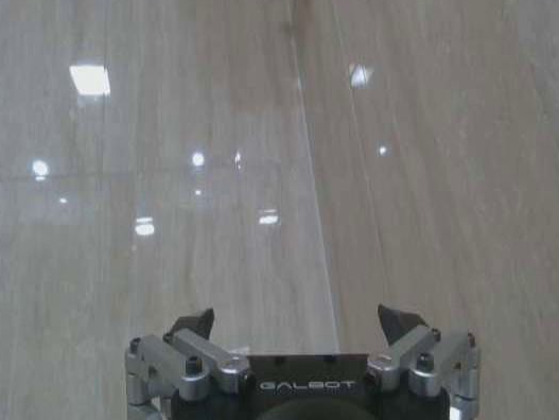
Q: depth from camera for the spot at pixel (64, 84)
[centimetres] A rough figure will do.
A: 78 centimetres
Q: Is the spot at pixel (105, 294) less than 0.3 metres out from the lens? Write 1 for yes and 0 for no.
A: 0
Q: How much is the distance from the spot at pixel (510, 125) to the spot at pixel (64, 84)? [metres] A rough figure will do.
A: 0.86 metres
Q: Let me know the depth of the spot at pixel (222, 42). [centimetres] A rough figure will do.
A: 89 centimetres
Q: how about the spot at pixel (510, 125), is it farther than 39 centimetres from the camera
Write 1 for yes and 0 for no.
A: 0
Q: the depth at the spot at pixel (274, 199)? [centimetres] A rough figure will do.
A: 75 centimetres
